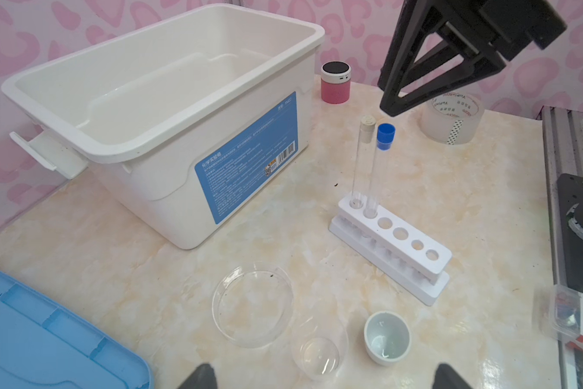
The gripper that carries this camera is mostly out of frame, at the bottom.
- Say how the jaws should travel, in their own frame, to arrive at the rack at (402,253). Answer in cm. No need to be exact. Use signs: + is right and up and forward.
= (9, -9, 20)
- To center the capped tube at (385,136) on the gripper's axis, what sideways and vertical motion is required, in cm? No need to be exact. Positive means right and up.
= (6, 3)
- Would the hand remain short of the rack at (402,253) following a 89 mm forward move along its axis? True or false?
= True
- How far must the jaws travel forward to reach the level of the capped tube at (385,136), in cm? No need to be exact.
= 20
